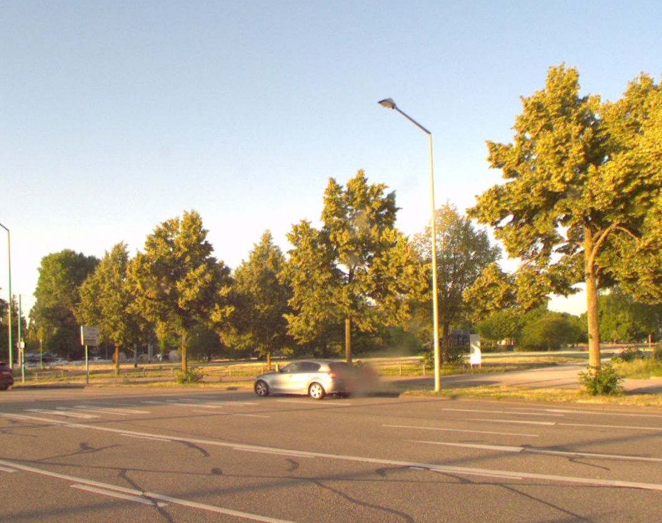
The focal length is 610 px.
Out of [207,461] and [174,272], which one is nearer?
[207,461]

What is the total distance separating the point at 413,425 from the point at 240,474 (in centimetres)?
636

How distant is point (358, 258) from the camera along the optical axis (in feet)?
85.2

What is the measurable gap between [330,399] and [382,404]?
105 inches

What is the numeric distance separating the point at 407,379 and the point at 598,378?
35.5 ft

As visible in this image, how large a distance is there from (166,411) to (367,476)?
996 centimetres

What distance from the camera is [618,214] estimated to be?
64.3 feet

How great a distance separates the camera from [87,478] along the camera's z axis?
22.2 feet

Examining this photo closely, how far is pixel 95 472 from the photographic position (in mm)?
7315

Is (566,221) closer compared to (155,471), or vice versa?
(155,471)

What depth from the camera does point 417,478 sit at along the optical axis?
7437 mm

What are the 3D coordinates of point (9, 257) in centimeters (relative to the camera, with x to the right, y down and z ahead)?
(-1975, -45, 3471)

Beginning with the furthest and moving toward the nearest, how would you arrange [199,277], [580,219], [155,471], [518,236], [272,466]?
[199,277] > [518,236] > [580,219] > [272,466] > [155,471]

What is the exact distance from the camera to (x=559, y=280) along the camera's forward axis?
71.8 feet

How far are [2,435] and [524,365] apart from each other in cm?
3280

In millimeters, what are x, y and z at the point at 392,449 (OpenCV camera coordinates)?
(924, 2966, 9790)

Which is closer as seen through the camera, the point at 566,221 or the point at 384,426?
the point at 384,426

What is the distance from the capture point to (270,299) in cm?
3833

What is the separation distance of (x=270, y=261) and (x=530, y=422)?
27.6 m

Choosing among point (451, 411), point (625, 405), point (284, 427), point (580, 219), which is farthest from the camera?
point (580, 219)

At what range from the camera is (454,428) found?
12670 millimetres

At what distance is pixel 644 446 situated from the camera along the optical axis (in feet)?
34.9

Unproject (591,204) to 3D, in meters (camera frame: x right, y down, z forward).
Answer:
(7.15, -1.48, 19.71)
